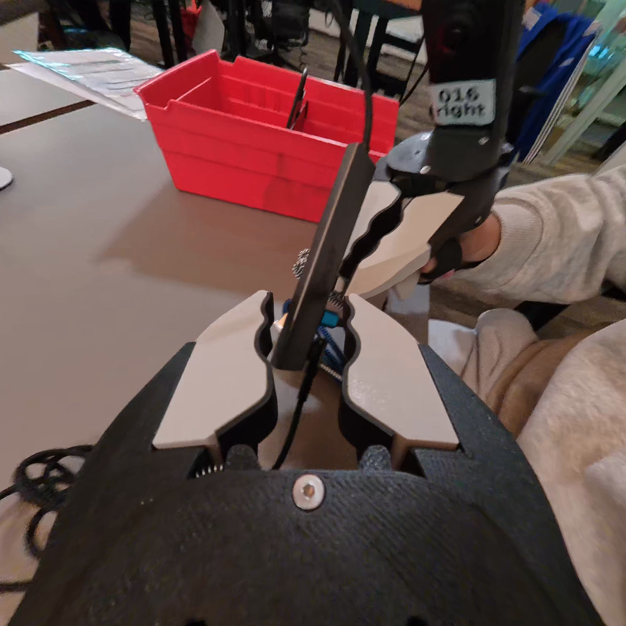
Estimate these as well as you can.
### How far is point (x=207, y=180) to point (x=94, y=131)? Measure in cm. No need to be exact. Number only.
23

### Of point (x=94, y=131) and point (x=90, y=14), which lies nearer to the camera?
point (x=94, y=131)

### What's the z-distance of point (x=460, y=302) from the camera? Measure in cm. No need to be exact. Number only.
139

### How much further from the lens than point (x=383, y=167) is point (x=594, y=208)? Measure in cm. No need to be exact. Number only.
7

